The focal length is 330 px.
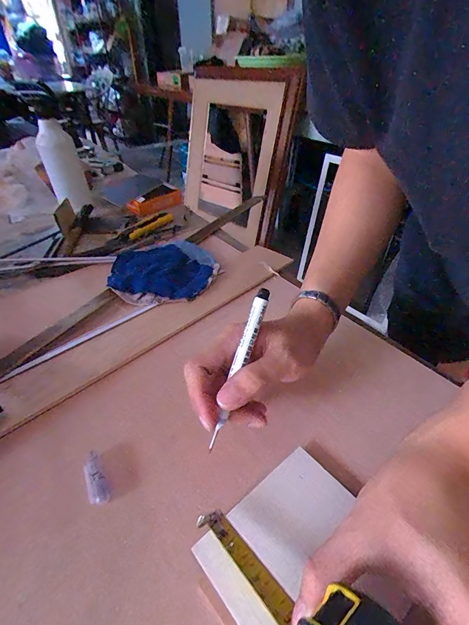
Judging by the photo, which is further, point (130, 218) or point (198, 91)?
point (198, 91)

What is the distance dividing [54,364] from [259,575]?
28.7cm

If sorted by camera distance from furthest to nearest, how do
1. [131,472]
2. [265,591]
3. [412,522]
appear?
[131,472], [265,591], [412,522]

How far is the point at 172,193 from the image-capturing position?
722 millimetres

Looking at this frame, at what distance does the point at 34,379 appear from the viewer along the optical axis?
0.35 m

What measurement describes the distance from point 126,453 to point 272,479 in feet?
0.42

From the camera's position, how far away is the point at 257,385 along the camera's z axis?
0.775 ft

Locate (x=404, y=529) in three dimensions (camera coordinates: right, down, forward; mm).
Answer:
(90, 114, 175)

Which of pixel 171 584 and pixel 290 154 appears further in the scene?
pixel 290 154

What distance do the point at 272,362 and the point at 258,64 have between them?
7.253 feet

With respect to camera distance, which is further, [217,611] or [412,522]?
[217,611]

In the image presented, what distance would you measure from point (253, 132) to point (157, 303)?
1.99 m

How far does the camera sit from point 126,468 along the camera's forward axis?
0.28 m

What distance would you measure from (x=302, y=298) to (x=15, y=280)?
446 mm

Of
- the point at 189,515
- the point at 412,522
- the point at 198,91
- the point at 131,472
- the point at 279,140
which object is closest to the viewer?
the point at 412,522

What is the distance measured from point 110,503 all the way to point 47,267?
0.40m

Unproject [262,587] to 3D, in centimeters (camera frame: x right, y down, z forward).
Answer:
(1.7, 16.6, 20.0)

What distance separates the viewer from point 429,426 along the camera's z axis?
22.4 centimetres

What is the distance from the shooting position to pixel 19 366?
1.174 feet

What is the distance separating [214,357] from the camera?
9.92 inches

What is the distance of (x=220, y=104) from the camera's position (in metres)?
1.91

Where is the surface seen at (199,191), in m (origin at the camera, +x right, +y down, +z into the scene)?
(-0.225, -0.771, 2.112)

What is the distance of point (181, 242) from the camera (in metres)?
0.58
